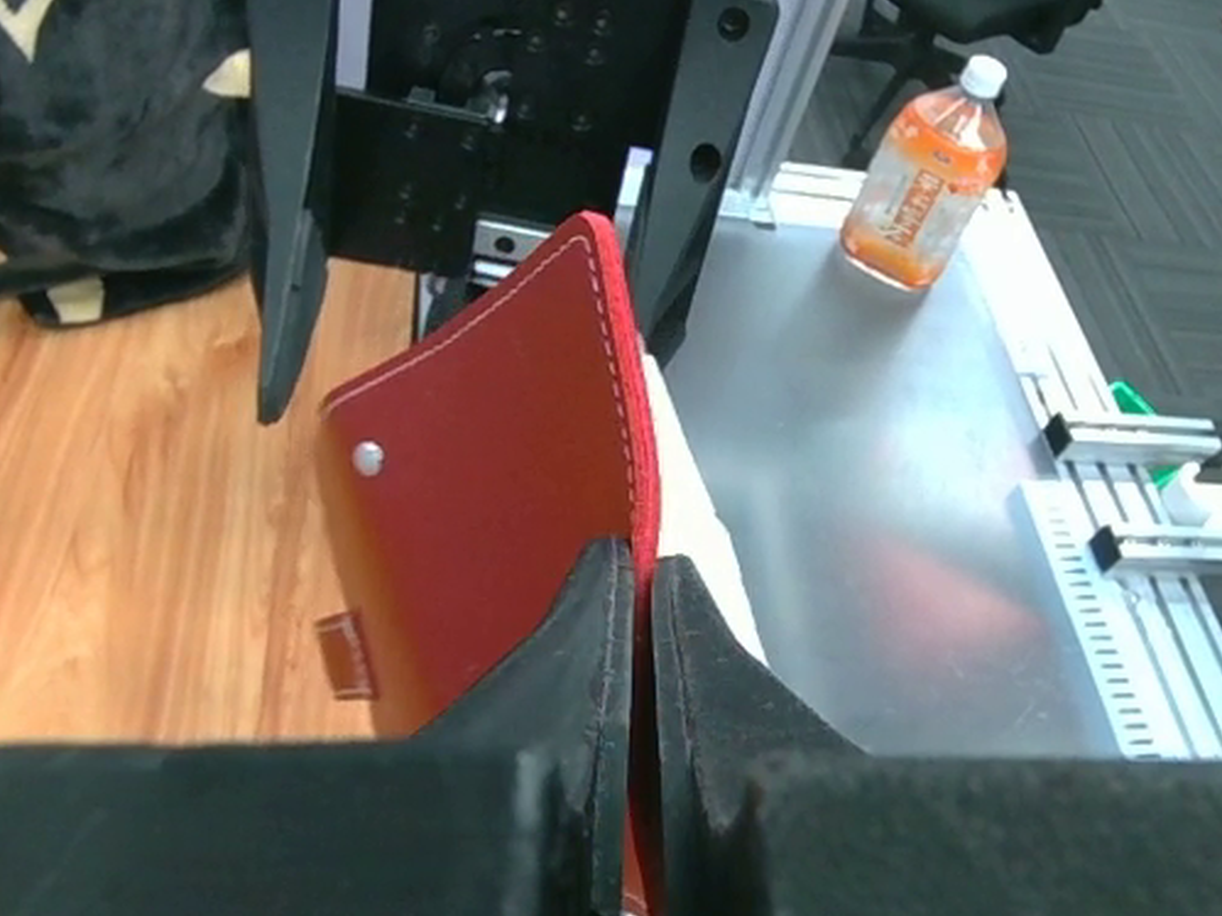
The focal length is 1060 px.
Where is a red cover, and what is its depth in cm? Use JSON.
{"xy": [500, 434], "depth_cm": 15.9}
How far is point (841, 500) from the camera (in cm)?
78.1
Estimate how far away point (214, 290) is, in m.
0.763
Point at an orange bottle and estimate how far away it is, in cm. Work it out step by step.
Location: (941, 157)
Opposite edges: (873, 274), (997, 63)
Apparent size = √((997 - 873)² + (274 - 63)²) = 245 px
True size ≈ 20.0 cm
Distance from the camera = focal length × true size / apparent size = 1060 × 20.0 / 245 = 86.5 cm
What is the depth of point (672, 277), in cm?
25.6
